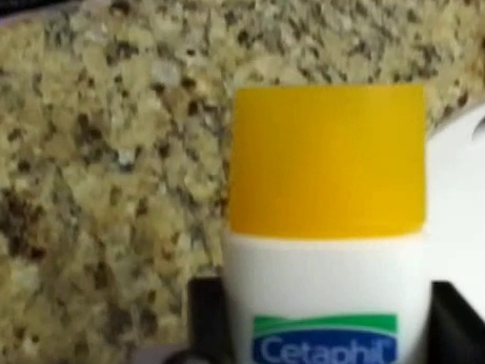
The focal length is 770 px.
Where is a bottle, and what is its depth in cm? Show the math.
Position in the image: (328, 271)
Edge pixels: (225, 291), (430, 291)
Span in pixels = 430 - 225 = 205 px
Real span ≈ 3.9 cm
Depth = focal length × real span / span in pixels = 770 × 3.9 / 205 = 14.6 cm
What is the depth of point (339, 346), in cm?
14.5
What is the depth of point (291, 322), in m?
0.145
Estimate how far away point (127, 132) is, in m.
0.279
